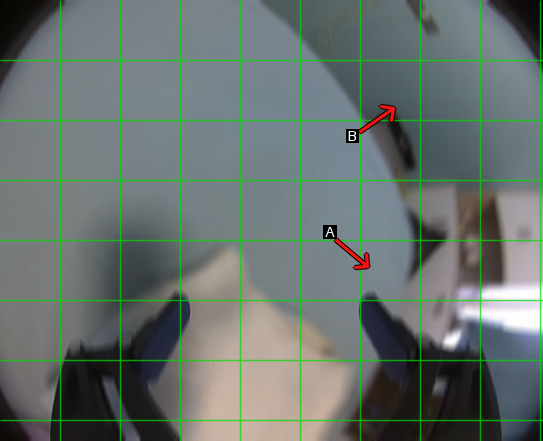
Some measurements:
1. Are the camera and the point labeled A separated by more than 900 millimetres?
No.
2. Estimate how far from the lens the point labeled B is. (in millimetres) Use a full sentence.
The point labeled B appears at a camera distance of 1069 millimetres.
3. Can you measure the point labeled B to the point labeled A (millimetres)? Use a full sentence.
Measured in 3D, the distance from the point labeled B to the point labeled A is 1217 millimetres.
